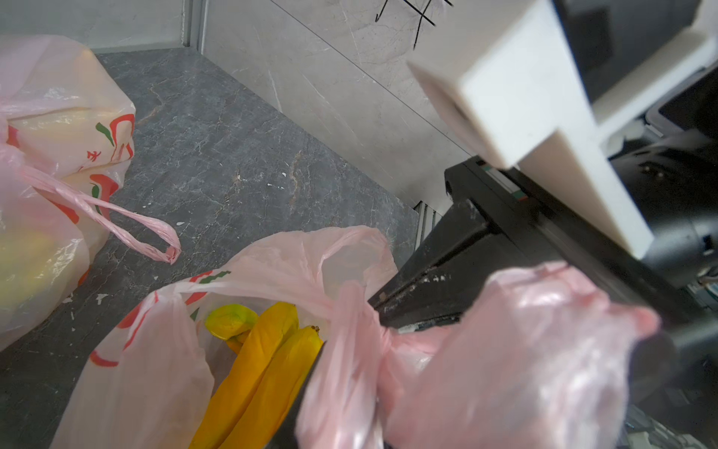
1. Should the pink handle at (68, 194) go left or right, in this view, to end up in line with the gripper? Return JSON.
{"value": "right"}
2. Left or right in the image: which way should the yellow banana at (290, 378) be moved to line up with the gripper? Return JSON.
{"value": "right"}
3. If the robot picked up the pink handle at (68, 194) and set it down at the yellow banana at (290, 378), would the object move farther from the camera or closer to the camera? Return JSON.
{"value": "closer"}
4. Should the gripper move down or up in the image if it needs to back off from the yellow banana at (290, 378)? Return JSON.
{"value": "up"}
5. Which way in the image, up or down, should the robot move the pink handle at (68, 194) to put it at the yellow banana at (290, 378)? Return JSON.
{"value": "down"}
